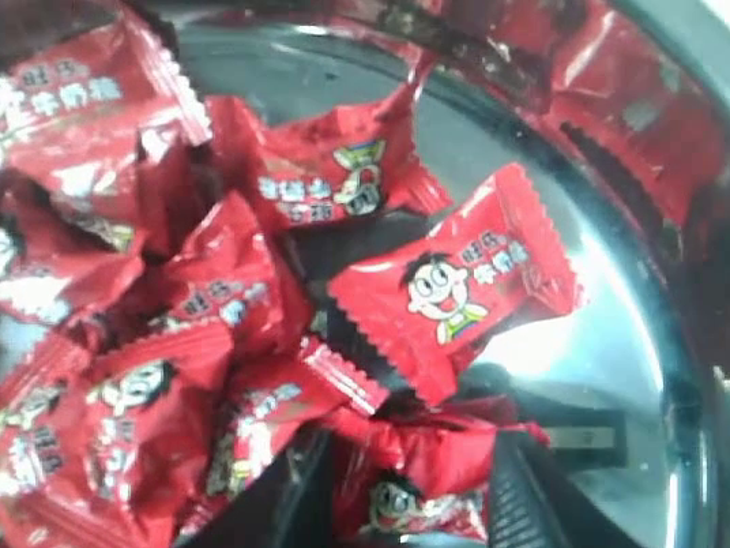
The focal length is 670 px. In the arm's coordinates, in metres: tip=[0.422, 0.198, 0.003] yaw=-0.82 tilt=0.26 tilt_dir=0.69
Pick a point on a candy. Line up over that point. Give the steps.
Candy: pixel (426, 300)
Going straight down, the gripper lands at: (415, 476)
Gap right in the image ≈ 0.002 m
Gap up in the image ≈ 0.031 m
Image right, in the arm's axes = (cos(yaw), sin(yaw)) = (cos(-0.82), sin(-0.82)) = (0.682, -0.731)
Image up, in the arm's axes = (-sin(yaw), cos(yaw)) = (0.731, 0.682)
Move = gap right * image right + gap up * image up = 0.002 * (0.682, -0.731) + 0.031 * (0.731, 0.682) = (0.024, 0.020) m
Goal = tip + move = (0.422, 0.198) + (0.024, 0.020) = (0.446, 0.218) m
Length of the move = sqrt(0.024^2 + 0.020^2) = 0.031 m
Lined up to begin with (within 0.02 m)? 0.031 >= 0.02, so no
